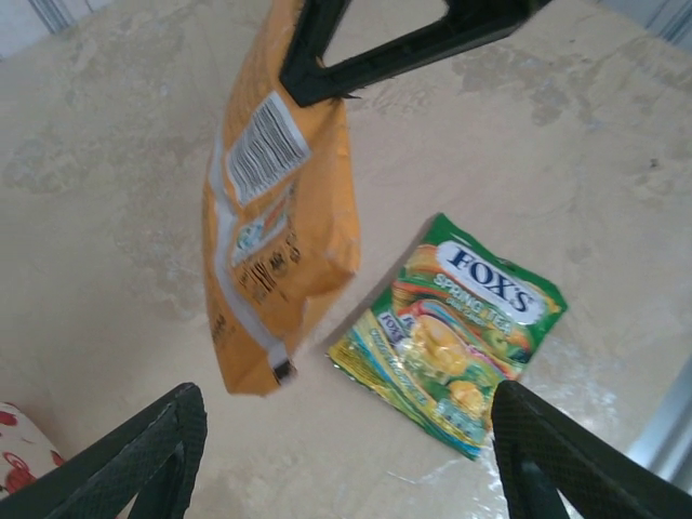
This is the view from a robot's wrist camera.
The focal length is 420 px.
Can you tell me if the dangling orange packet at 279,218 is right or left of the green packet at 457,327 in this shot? left
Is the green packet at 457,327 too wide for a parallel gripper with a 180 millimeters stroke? no
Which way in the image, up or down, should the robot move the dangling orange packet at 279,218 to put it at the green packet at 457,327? down
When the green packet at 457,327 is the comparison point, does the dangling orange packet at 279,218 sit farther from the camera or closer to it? closer
